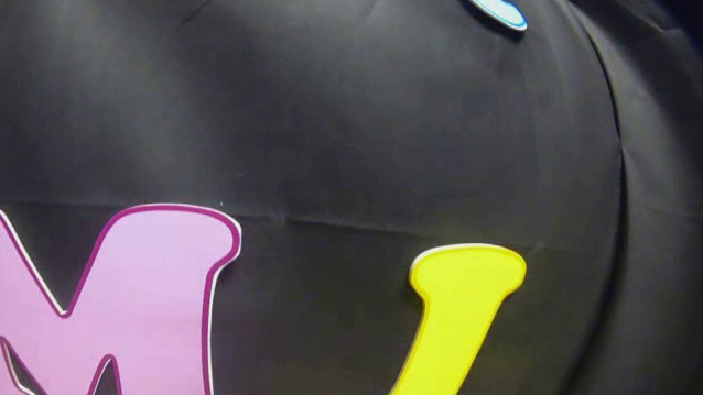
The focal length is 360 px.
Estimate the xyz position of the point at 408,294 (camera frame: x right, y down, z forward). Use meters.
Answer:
(0.062, 0.108, 0.349)

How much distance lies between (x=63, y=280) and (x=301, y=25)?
1.183ft

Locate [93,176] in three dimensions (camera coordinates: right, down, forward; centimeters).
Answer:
(-21.6, -2.9, 24.4)

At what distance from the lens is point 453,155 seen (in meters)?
0.364

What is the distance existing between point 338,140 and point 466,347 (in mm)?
305

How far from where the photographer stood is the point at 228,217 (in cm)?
28.6

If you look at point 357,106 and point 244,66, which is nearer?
point 244,66

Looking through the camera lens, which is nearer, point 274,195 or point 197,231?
point 197,231

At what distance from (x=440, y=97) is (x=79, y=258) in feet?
1.310

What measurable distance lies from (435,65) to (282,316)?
338mm

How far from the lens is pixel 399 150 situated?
0.342m

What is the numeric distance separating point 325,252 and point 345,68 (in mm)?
199

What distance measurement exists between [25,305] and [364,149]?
373 millimetres

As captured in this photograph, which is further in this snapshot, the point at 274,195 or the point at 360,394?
the point at 360,394

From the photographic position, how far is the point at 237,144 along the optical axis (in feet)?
0.953

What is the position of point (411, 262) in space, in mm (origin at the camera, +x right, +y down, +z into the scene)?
(62, 70, 348)

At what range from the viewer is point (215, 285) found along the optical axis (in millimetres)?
283

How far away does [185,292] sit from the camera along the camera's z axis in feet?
0.895

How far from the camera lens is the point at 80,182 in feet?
0.787

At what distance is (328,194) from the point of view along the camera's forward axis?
31.8 centimetres

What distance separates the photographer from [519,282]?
403mm
